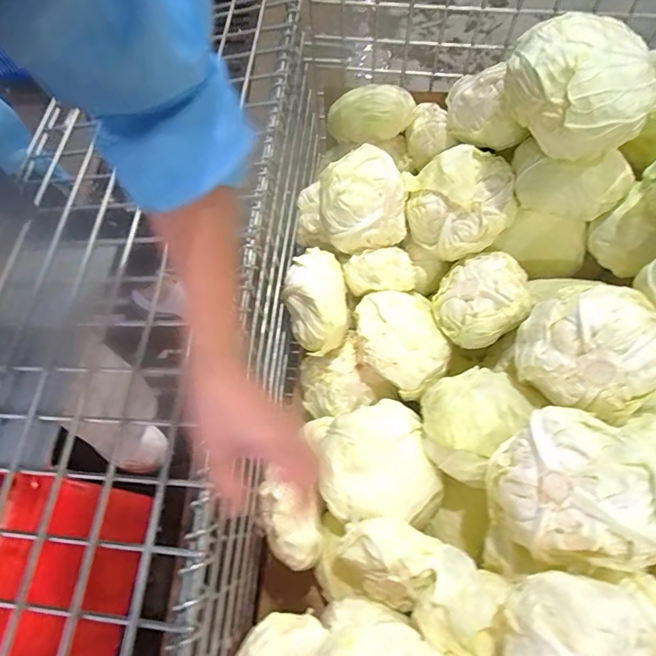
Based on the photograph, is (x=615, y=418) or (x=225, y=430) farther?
(x=615, y=418)

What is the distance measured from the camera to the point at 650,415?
0.563m

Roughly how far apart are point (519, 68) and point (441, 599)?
2.128 feet

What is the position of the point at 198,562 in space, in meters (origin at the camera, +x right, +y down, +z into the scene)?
(-0.110, 0.199, 0.367)

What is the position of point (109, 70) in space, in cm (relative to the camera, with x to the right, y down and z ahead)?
(-12.6, -14.8, 25.0)

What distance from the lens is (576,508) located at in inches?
17.79

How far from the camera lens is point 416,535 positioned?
0.564 meters

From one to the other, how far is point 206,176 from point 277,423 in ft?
0.633

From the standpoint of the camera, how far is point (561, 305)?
544 mm

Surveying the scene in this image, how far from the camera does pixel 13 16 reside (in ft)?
0.731

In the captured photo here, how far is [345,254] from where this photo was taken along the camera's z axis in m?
0.736

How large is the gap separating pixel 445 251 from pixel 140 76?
532mm

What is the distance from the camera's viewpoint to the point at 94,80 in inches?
9.97

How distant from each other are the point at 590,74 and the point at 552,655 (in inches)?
23.48

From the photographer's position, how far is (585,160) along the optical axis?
56.1 centimetres

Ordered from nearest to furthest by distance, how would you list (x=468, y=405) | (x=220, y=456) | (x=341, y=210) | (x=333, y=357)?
1. (x=220, y=456)
2. (x=468, y=405)
3. (x=341, y=210)
4. (x=333, y=357)

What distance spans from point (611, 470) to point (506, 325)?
9.31 inches

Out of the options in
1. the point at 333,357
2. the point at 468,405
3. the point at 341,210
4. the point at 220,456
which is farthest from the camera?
the point at 333,357

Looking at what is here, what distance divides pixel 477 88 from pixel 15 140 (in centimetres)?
68.4

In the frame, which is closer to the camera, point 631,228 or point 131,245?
point 131,245

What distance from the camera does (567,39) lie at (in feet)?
1.704

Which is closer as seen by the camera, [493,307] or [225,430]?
[225,430]

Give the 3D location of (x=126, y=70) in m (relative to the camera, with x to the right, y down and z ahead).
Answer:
(-0.117, -0.149, 0.250)
